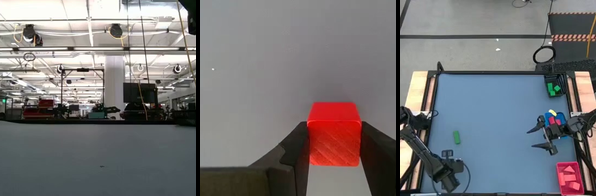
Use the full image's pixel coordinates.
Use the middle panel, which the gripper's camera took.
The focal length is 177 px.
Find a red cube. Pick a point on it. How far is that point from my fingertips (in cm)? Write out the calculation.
Where the fingertips would meet: pixel (334, 130), depth ≈ 11.0 cm
Red cube: pixel (333, 133), depth ≈ 9.4 cm
Ahead = object depth - fingertip depth = 9.4 - 11.0 = -1.6 cm
Right of the fingertips ≈ -0.2 cm
Down from the fingertips ≈ -0.1 cm
Total distance = √(ahead² + right² + down²) = √((-1.6)² + (-0.2)² + (-0.1)²) = 1.6 cm
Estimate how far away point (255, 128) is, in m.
0.128
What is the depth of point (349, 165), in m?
0.100
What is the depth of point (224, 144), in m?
0.134
